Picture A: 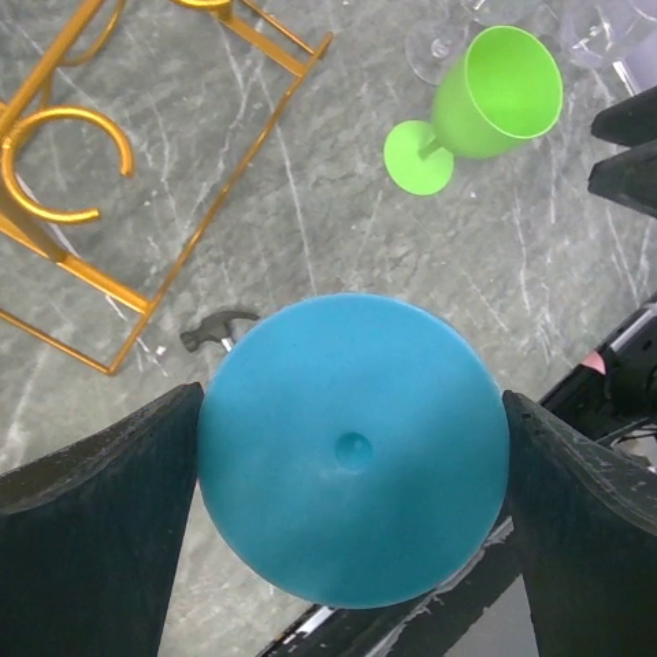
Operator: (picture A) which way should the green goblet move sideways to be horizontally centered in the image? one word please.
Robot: left
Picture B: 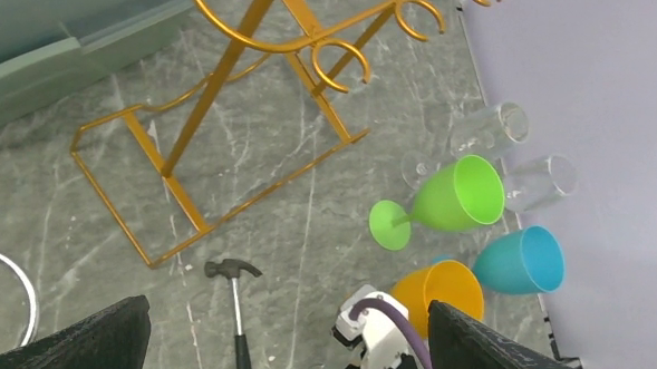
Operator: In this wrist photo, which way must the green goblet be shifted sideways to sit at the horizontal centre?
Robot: left
